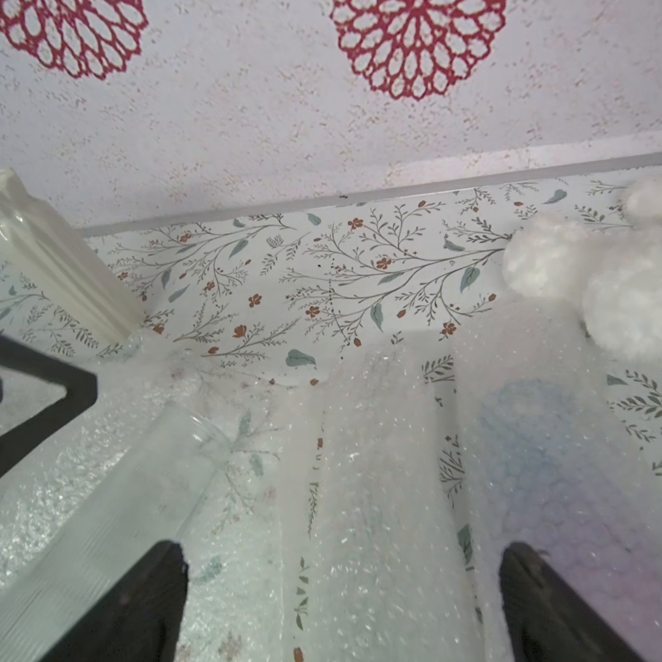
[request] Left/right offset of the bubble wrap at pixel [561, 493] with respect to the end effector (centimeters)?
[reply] About 10.7 centimeters to the right, I think.
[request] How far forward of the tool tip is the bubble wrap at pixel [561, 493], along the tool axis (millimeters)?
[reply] About 87 millimeters, forward only.
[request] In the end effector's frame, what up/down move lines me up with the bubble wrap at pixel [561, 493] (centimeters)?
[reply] Move 6.7 centimeters down.
